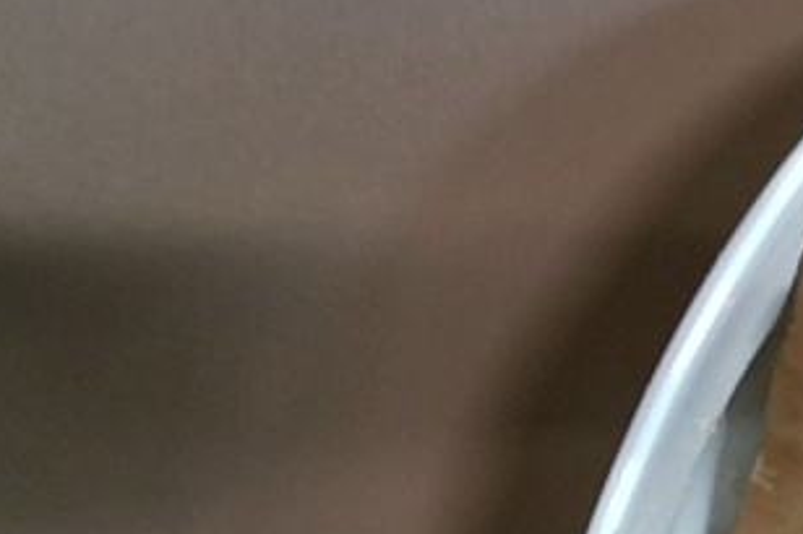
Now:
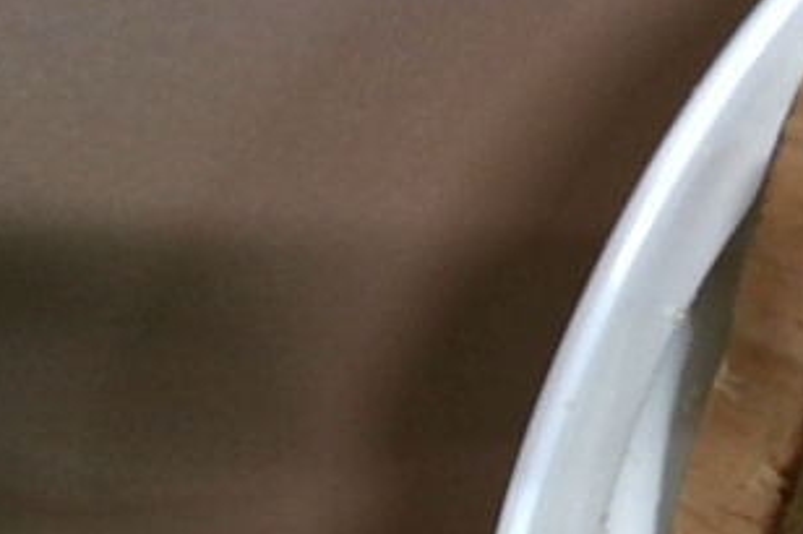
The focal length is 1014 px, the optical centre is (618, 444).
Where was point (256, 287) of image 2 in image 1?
[363, 418]
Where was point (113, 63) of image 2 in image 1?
[248, 244]
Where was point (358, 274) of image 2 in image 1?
[449, 398]
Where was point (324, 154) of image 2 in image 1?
[421, 299]
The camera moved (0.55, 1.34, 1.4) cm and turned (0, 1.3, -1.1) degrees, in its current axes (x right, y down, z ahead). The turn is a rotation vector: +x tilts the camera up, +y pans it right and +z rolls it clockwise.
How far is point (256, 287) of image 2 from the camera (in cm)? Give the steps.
In image 1: (363, 418)
Lens distortion: small
With the camera's turn undone = (363, 418) rotated by (0, -1.3, 1.1) degrees = (339, 413)
Shift in y = 413 - 287 = 126 px
Pixels from centre = 413 - 444 = -31 px
Depth = (focal length × move down - pixels from centre × move ahead) / shift = (1014 × 1.34 - (-31) × 1.4) / 126 = (1358.76 - (-43.4)) / 126 = 1402.16 / 126 = 11.1 cm
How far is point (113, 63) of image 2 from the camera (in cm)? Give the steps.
In image 1: (248, 244)
Lens distortion: small
With the camera's turn undone = (248, 244) rotated by (0, -1.3, 1.1) degrees = (226, 235)
Shift in y = 235 - 63 = 172 px
Pixels from centre = 235 - 444 = -209 px
Depth = (focal length × move down - pixels from centre × move ahead) / shift = (1014 × 1.34 - (-209) × 1.4) / 172 = (1358.76 - (-292.6)) / 172 = 1651.36 / 172 = 9.6 cm
